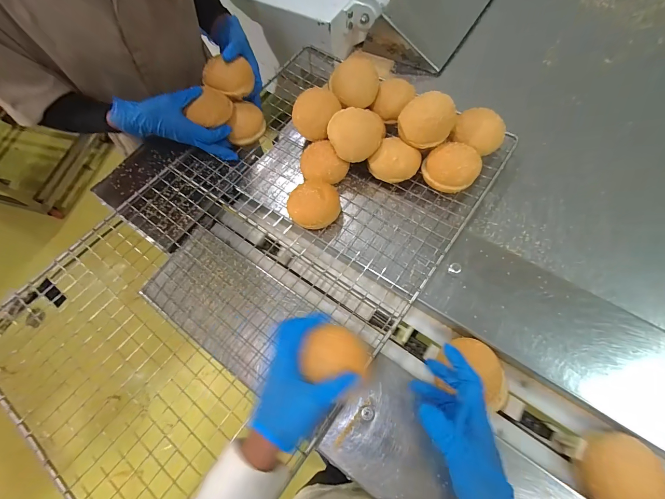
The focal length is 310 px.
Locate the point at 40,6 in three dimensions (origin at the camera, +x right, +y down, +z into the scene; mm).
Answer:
(-418, -348, 447)

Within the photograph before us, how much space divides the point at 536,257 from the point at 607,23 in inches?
26.84

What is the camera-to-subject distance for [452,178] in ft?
1.760

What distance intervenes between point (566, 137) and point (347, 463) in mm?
728

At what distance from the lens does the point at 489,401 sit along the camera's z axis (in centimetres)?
44.3

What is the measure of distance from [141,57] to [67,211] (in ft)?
5.696

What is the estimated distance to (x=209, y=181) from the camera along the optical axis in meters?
0.615

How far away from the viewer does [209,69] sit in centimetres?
58.6

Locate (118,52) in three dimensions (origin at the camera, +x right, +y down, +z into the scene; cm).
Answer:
(-36.1, -33.2, 52.6)

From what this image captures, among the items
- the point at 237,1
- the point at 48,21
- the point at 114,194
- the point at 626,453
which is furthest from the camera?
the point at 237,1

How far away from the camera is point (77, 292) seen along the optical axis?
0.526 metres

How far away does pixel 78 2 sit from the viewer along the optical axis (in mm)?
463

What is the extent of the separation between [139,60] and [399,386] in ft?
2.315

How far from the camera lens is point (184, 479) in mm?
398

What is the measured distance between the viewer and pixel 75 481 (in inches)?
16.02

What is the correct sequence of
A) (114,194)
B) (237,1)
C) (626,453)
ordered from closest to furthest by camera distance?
(626,453) → (114,194) → (237,1)

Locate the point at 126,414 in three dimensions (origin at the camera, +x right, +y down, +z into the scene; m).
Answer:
(-0.291, 0.232, 0.440)

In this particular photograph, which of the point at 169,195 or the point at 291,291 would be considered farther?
the point at 169,195

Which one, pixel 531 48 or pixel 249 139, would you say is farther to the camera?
pixel 531 48

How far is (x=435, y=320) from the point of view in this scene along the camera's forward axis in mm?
519

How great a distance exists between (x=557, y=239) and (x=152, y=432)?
0.714 metres

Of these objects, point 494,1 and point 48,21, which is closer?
point 48,21

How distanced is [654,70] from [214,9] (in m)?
0.962
